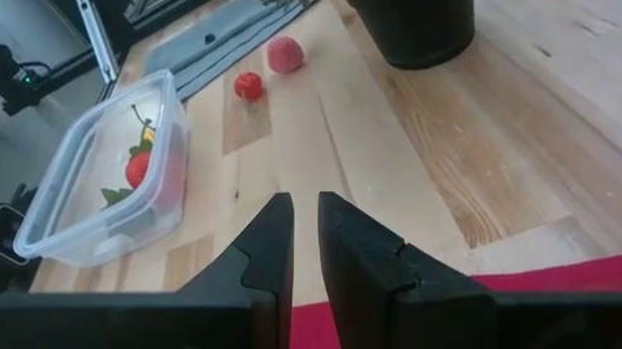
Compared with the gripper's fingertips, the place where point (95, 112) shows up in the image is higher.
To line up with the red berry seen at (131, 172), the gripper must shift left.
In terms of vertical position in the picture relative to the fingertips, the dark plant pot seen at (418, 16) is further up.
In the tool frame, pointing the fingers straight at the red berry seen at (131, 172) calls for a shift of 0.113 m left and 0.076 m down.
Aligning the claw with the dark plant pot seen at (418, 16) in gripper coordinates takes 0.084 m right and 0.039 m up.
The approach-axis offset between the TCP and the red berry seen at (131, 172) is 0.182 m.
